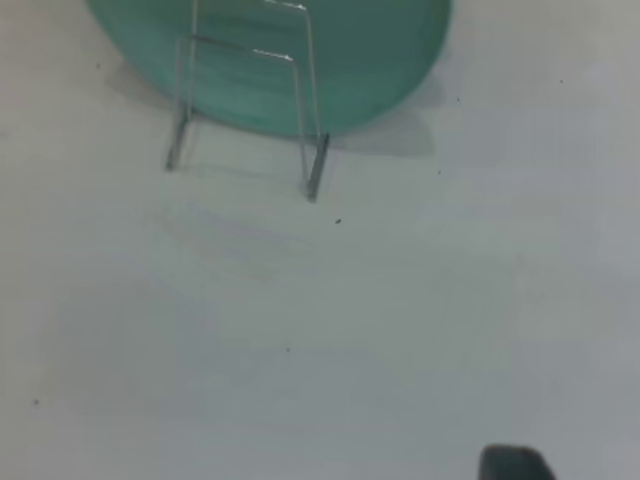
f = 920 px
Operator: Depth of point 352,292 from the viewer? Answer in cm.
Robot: 49.3 centimetres
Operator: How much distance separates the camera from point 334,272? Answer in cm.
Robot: 49.9 centimetres
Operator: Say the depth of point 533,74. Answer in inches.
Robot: 23.1 inches
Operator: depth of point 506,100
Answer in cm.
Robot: 57.3 centimetres
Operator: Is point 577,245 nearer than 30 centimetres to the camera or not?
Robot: No
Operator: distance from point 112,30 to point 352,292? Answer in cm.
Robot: 19.9 centimetres
